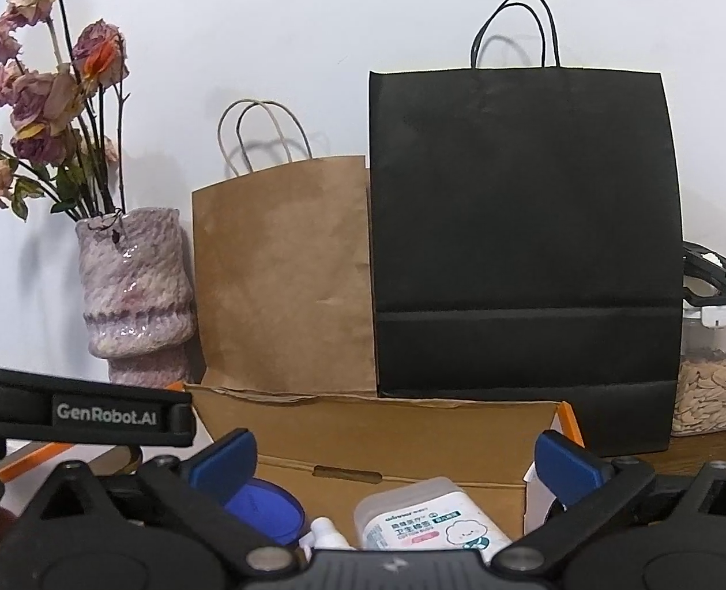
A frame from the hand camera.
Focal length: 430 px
<question>Which is the far one, the small white bottle at (327, 533) or the box at (373, 435)?</question>
<answer>Probably the box.</answer>
<question>Which one's nearer, the white cotton-swab container at (425, 521) or the blue lid at (270, 510)?</question>
<answer>The white cotton-swab container is closer to the camera.</answer>
<question>Hey, which is nearer the camera, the spot at (190, 126) or the spot at (86, 362)?</question>
<answer>It looks like the spot at (190, 126) is nearer.</answer>
<question>Which one is less deep in the scene, the spot at (153, 312) or the spot at (529, 84)?</question>
<answer>The spot at (529, 84) is in front.</answer>
